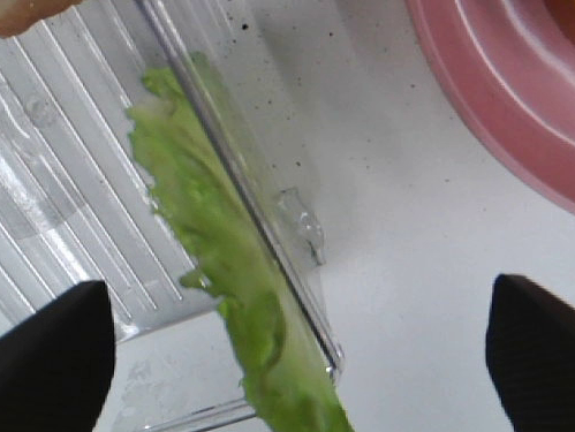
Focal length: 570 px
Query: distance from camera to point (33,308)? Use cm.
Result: 22.6 centimeters
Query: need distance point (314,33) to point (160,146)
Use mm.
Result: 79 millimeters
